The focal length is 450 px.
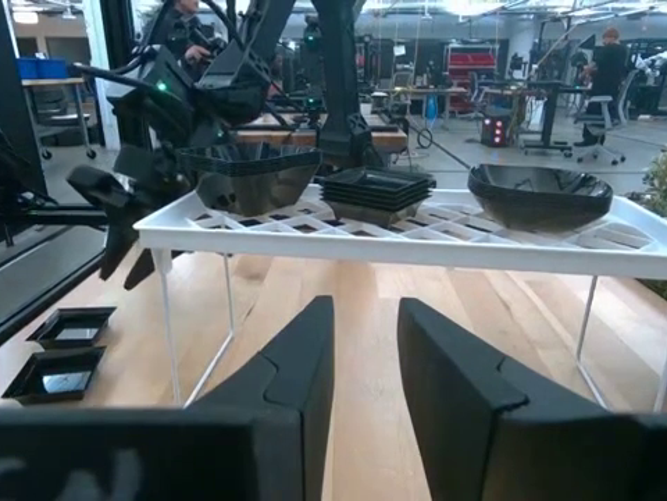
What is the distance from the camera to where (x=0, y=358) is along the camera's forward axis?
1.325 feet

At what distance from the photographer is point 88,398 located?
35.4 centimetres

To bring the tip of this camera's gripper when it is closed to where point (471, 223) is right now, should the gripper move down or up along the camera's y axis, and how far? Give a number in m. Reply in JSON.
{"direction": "up", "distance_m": 0.038}

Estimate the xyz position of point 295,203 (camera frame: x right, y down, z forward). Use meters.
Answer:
(-0.031, -0.037, 0.360)

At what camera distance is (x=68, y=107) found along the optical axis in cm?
352.3

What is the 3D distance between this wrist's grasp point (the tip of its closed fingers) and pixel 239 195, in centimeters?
23.0

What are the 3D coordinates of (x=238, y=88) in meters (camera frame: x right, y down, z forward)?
(-0.105, -0.179, 0.497)

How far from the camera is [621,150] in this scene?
3.625 metres

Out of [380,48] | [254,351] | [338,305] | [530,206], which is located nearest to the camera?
[530,206]

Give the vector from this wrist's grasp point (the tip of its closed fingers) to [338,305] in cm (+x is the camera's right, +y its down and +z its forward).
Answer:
(-0.4, 4.3, 40.2)

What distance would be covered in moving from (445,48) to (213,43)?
12.074ft

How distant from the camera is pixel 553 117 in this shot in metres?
3.862

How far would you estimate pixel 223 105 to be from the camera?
497 millimetres

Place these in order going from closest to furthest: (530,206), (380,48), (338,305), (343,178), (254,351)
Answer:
(530,206), (343,178), (254,351), (338,305), (380,48)

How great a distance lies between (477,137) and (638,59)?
1402mm

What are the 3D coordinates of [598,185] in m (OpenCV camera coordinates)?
(0.177, -0.043, 0.302)

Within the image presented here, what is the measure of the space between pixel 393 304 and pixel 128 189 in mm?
313

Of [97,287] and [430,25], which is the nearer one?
[97,287]

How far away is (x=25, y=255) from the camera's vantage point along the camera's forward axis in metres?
0.627

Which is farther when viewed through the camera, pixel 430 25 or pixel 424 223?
pixel 430 25

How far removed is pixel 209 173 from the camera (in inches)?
12.77

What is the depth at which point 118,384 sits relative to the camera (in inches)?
14.60

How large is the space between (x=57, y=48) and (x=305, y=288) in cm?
387.0

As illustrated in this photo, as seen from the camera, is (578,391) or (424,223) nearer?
(424,223)

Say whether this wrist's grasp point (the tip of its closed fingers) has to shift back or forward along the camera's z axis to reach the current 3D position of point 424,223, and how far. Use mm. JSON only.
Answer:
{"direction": "forward", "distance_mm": 213}

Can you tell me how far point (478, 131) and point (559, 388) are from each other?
13.846ft

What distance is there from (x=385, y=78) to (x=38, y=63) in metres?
2.672
